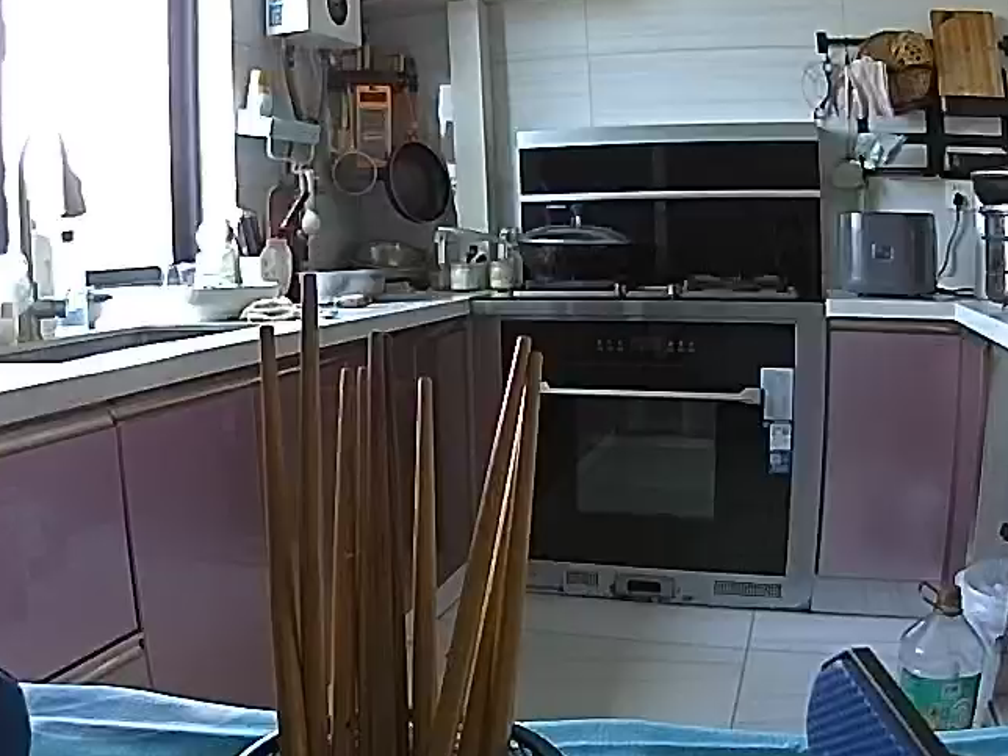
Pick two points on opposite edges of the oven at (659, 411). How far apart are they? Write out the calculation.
Real span ~ 78.3 cm
Endpoints: (654, 600), (663, 300)
Span in pixels = sqrt((663 - 654)**2 + (600 - 300)**2) = 300 px
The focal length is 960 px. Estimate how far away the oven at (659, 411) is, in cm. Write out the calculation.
Depth = focal length * real span / span in pixels = 960 * 78.3 / 300 = 250.6 cm
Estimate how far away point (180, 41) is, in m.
2.481
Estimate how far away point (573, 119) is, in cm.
287.1
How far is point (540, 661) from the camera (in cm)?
215.9
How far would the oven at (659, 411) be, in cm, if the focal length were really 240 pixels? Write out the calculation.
Depth = focal length * real span / span in pixels = 240 * 78.3 / 300 = 62.6 cm
